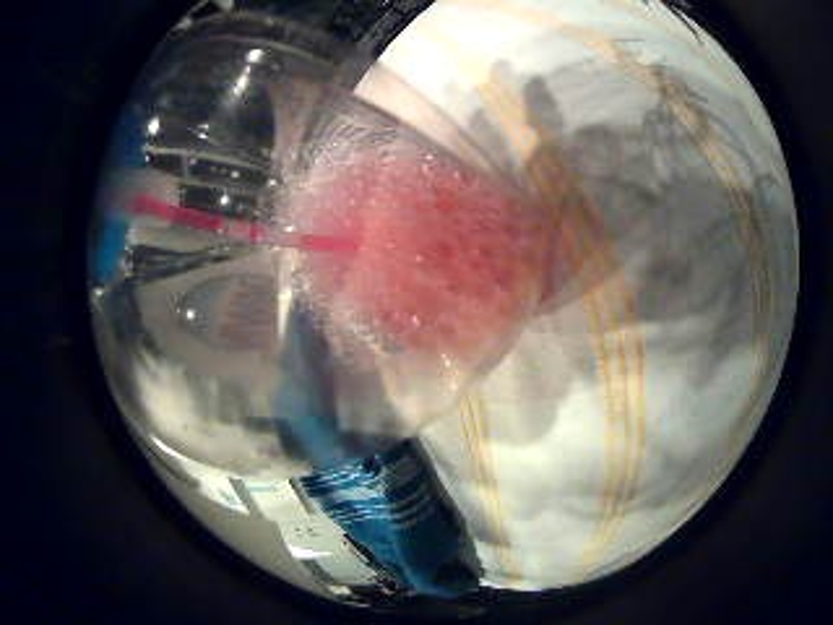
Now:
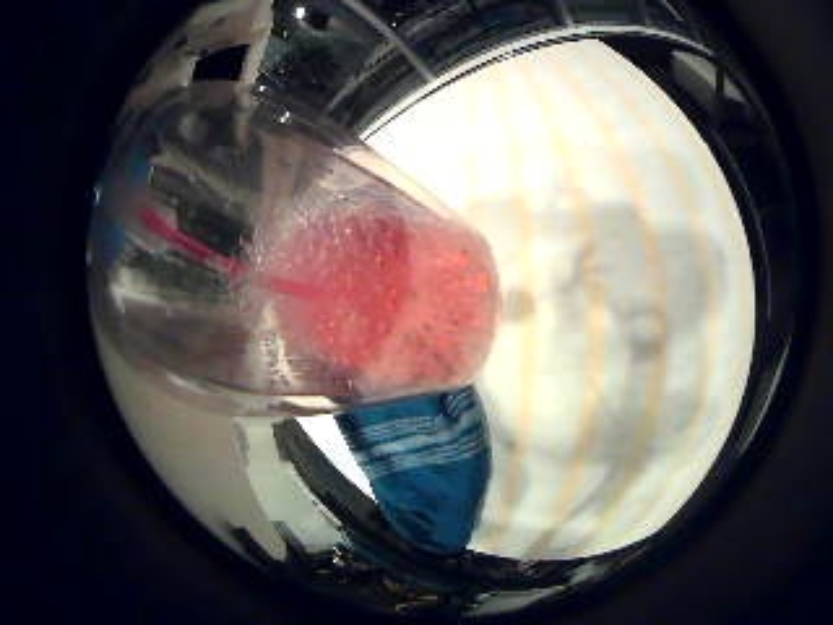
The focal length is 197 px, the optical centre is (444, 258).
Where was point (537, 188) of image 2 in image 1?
[432, 92]
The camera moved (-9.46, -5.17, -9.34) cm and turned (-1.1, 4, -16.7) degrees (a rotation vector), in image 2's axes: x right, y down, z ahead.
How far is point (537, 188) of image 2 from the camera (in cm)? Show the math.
In image 1: (432, 92)
Lens distortion: too large to triangulate
Depth ~ 22.4 cm
